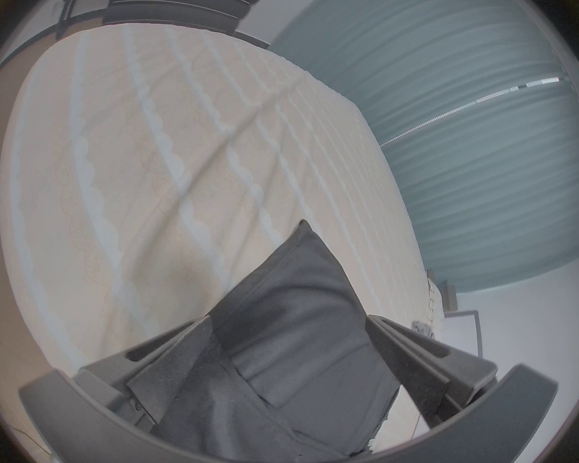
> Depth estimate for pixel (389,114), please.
Roughly 107.7 centimeters
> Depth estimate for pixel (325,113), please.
Roughly 44.2 centimeters
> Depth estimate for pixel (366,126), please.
Roughly 91.4 centimeters
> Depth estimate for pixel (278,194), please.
Roughly 21.7 centimeters
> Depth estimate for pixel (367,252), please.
Roughly 36.3 centimeters
